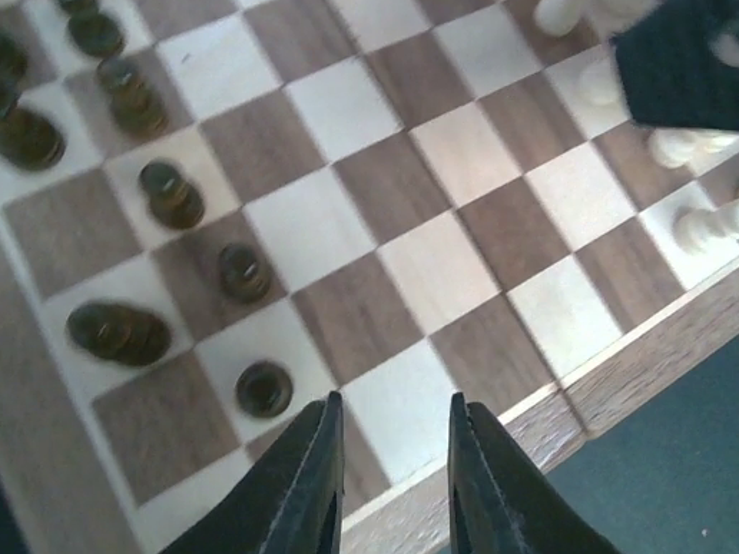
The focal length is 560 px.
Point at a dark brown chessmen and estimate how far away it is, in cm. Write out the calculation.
Pixel: (264, 387)
Endpoints: (235, 389), (292, 389)
Span in the image = 292 − 235 = 57 px
Physical span ≈ 1.5 cm
Depth = focal length × physical span ÷ span in the image = 560 × 1.5 ÷ 57 = 14.7 cm
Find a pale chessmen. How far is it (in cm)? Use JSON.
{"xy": [559, 10], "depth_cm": 19.8}
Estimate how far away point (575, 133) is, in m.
0.196
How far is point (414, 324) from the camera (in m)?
0.168
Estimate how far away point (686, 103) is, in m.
0.089
